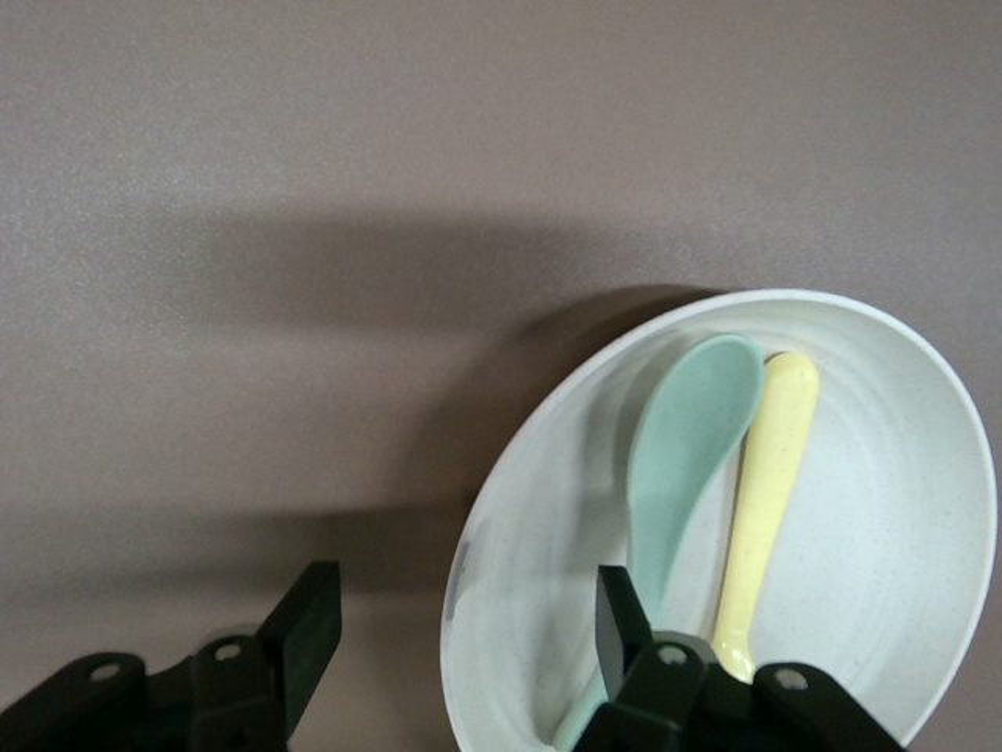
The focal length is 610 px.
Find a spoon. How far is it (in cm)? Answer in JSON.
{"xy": [780, 426], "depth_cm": 20.0}
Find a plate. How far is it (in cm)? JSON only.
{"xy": [879, 575], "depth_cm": 23.3}
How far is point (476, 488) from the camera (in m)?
0.190
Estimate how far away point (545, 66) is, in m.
0.170
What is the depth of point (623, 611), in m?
0.132
